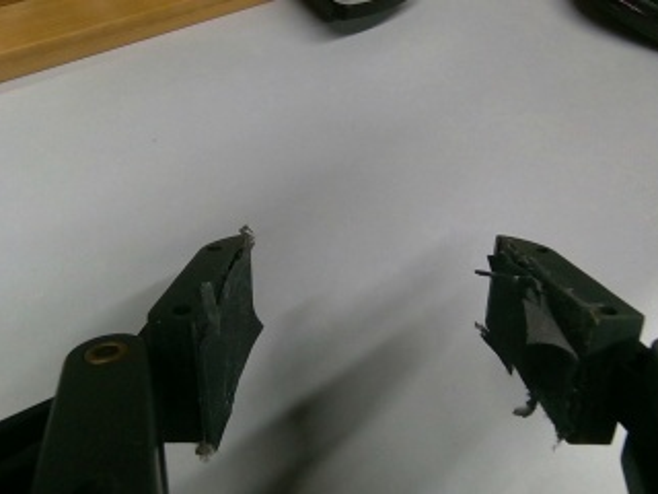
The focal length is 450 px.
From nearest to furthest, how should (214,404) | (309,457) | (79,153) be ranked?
(214,404) → (309,457) → (79,153)

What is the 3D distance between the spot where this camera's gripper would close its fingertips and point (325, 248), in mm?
28

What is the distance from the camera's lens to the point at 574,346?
0.233 ft

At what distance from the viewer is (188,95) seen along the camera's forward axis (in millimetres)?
154

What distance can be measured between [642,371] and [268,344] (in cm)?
8.5

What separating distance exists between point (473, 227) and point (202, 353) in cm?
10.8

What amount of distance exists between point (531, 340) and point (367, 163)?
0.088 meters

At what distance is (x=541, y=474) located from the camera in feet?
0.388

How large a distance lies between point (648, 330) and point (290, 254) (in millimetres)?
118

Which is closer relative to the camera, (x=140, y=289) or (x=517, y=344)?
(x=517, y=344)

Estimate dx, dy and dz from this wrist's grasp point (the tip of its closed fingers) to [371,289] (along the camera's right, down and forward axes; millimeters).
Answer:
(1, 6, 21)

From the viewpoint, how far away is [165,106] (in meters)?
0.151

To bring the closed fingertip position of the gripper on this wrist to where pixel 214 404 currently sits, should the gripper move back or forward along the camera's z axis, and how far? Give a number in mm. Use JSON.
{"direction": "back", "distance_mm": 39}

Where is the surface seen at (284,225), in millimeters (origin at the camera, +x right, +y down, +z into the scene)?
(-14, -7, 138)

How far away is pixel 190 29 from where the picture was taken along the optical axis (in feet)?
0.549

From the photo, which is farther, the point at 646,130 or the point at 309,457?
the point at 646,130

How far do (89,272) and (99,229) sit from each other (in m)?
0.013

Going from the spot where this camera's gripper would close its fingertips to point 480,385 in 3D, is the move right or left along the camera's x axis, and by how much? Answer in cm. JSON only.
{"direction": "right", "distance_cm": 3.1}

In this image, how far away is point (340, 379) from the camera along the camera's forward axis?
12.1 centimetres

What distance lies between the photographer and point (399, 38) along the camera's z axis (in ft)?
0.602

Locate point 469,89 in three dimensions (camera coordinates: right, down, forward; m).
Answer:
(0.056, -0.063, 0.177)

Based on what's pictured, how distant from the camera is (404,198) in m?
0.150

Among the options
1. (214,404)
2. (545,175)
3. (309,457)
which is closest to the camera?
(214,404)

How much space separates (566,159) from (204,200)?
5.30 inches

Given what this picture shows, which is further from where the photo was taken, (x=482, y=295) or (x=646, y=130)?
(x=646, y=130)

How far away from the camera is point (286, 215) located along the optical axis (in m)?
0.140

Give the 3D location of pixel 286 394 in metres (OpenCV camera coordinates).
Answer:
(-0.011, 0.039, 0.117)
